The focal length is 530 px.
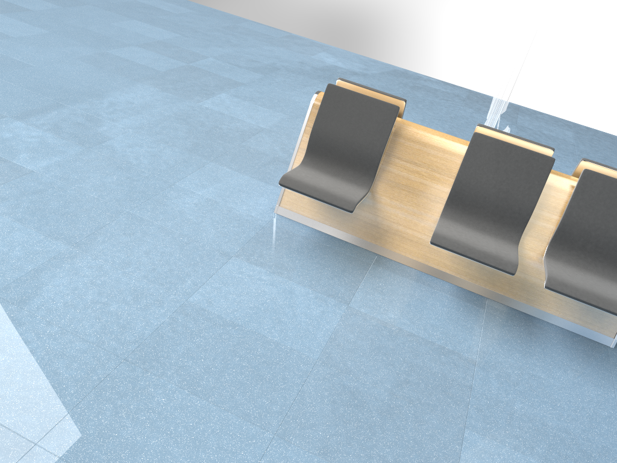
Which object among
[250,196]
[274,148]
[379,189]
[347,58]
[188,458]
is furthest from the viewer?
[347,58]

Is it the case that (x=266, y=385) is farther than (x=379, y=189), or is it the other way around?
(x=379, y=189)

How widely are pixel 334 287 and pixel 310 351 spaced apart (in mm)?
565

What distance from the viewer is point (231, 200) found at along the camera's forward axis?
3.70 m

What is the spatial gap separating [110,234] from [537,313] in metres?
2.61

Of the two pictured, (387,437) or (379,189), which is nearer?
(387,437)

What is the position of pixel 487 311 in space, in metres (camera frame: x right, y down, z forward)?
(1.09, 0.49, 3.24)

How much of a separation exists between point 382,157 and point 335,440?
1.85 m

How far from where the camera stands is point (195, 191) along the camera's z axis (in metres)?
3.70

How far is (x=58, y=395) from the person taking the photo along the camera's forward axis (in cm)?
212

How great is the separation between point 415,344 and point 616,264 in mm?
1315

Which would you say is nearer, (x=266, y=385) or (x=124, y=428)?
(x=124, y=428)

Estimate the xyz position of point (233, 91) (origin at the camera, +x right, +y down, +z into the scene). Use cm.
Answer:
(-79, -148, 563)

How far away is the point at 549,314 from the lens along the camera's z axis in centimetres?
327

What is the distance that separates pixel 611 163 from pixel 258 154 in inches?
176

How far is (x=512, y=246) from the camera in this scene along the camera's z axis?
3179 mm

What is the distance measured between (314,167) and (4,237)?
184 centimetres

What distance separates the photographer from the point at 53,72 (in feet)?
16.4

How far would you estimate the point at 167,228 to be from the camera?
325 centimetres

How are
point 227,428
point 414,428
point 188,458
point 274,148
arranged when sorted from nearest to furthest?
point 188,458 → point 227,428 → point 414,428 → point 274,148

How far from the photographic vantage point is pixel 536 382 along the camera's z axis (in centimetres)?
279

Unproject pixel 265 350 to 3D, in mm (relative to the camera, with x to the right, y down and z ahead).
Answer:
(-207, 572, 2568)

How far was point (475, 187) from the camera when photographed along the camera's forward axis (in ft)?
10.6
